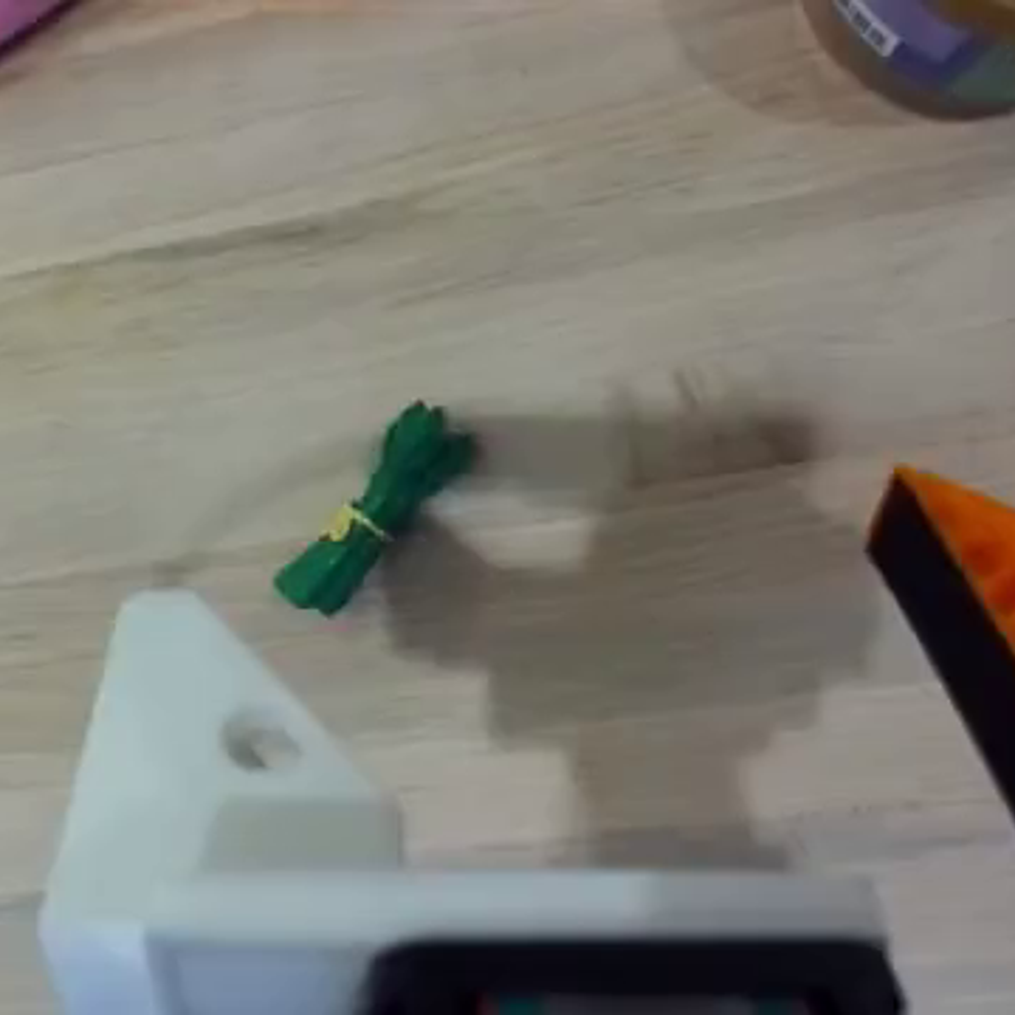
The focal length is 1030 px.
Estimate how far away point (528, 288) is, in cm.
44.9
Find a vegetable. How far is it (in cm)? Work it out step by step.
Position in the image: (373, 508)
Edges: (287, 602), (449, 422)
Apparent span = √((449 − 287)² + (602 − 422)²) = 242 px
Physical span ≈ 10.3 cm
Depth = focal length × physical span ÷ apparent span = 1030 × 10.3 ÷ 242 = 43.8 cm
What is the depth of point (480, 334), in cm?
45.0
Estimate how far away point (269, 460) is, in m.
0.46
